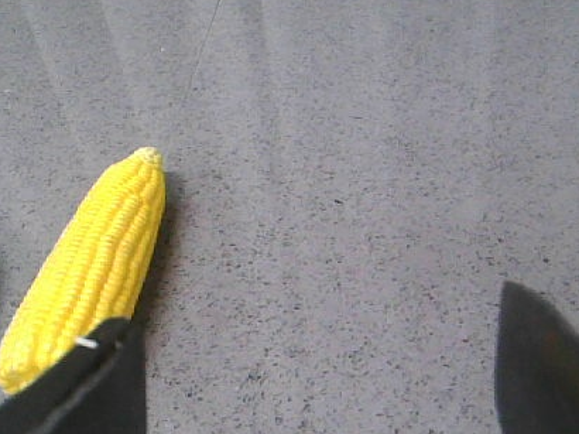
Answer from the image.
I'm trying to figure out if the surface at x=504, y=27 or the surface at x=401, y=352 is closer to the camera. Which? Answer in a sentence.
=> In the comparison between the surface at x=504, y=27 and the surface at x=401, y=352, the closer to the camera is the surface at x=401, y=352.
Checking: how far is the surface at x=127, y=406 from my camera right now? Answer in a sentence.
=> The distance from the camera to the surface at x=127, y=406 comes out to 0.108 m.
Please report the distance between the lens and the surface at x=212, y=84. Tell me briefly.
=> The depth at the surface at x=212, y=84 is 0.560 m.
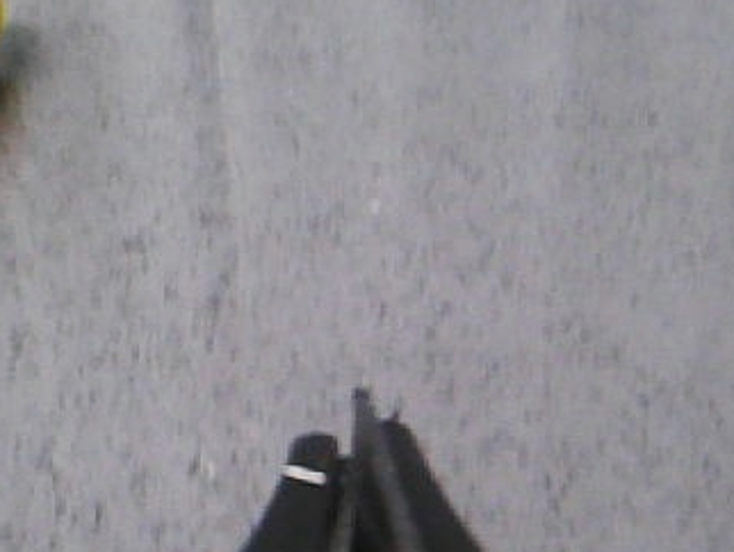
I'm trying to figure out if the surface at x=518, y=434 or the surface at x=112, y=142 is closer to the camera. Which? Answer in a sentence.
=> In the comparison between the surface at x=518, y=434 and the surface at x=112, y=142, the closer to the camera is the surface at x=518, y=434.
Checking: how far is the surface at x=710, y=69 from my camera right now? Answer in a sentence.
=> The distance from the camera to the surface at x=710, y=69 comes out to 0.387 m.
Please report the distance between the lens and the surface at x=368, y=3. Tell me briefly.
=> The depth at the surface at x=368, y=3 is 0.449 m.
